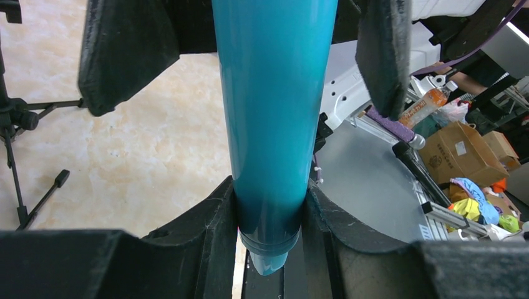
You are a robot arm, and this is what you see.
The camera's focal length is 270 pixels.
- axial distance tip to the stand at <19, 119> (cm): 13.3
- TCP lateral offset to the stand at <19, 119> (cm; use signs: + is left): 27.7
